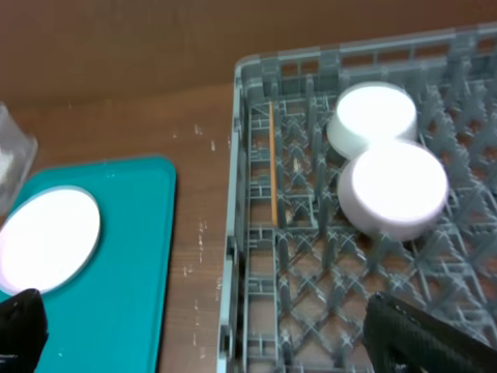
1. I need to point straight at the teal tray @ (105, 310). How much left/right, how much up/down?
Left 138 mm and down 278 mm
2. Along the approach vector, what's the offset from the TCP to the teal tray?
275 mm
